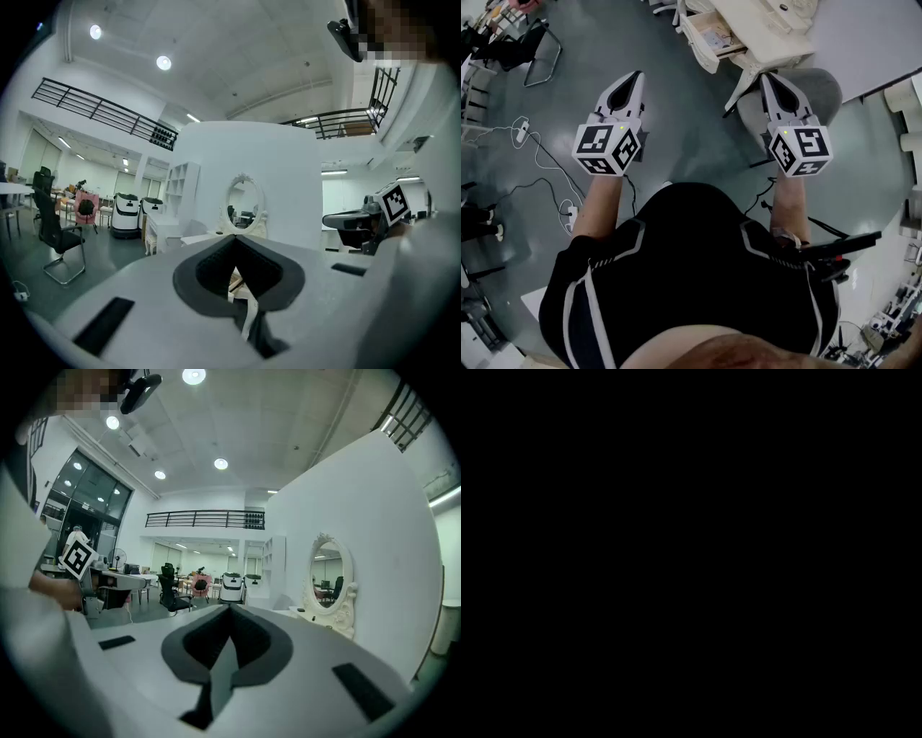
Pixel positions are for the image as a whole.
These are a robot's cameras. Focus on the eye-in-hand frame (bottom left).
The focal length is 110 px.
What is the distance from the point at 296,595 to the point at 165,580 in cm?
204.0

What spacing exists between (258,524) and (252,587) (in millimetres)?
2530

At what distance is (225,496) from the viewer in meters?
4.781

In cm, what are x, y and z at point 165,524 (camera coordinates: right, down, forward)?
(-307.6, -131.7, 460.5)

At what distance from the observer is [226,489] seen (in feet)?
15.870

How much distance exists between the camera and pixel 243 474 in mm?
4309

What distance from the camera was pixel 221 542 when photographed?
4782 millimetres

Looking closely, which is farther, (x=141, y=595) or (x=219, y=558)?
(x=219, y=558)

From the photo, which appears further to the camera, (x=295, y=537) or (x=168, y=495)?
(x=168, y=495)

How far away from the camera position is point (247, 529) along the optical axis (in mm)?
4229

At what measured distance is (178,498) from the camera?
4.922 meters

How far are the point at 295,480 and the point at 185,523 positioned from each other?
4279 millimetres

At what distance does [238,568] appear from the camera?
3968 millimetres

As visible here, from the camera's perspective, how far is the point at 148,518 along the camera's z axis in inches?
186.86

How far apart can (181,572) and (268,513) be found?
5412 mm

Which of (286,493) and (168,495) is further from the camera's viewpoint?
(168,495)

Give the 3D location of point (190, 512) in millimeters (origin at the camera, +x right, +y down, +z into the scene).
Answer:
(-1792, -1772, 4562)
